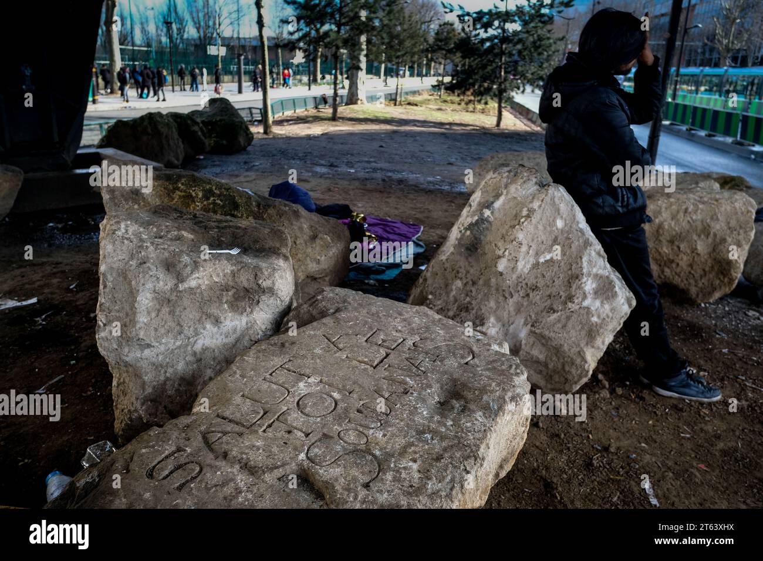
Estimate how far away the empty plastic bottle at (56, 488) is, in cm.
313.5
